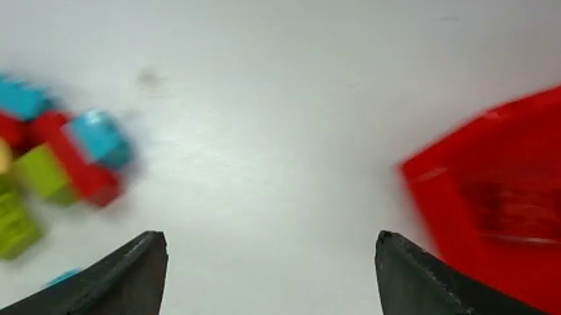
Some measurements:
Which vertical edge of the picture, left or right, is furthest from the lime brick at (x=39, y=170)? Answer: Right.
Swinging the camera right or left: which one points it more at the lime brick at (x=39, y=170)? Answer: Left.
